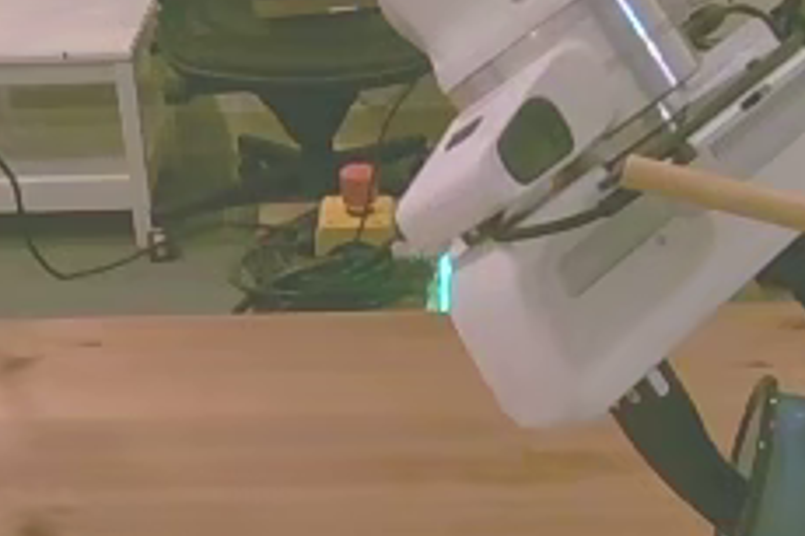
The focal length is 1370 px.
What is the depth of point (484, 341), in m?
0.499
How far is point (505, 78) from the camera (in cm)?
49.8
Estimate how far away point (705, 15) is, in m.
0.563
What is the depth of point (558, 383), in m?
0.487
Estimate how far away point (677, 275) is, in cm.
51.8
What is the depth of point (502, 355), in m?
0.494
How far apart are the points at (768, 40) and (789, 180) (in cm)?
5.9
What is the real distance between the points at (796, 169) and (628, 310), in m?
0.108
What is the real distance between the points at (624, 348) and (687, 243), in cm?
5.4
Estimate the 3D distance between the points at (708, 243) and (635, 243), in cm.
3.5
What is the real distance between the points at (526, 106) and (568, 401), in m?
0.105
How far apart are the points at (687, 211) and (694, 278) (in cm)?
2.6
